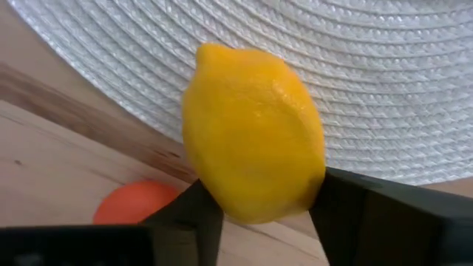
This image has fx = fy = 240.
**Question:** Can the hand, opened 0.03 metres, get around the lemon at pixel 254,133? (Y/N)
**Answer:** N.

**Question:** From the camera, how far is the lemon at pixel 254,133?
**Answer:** 77 millimetres.

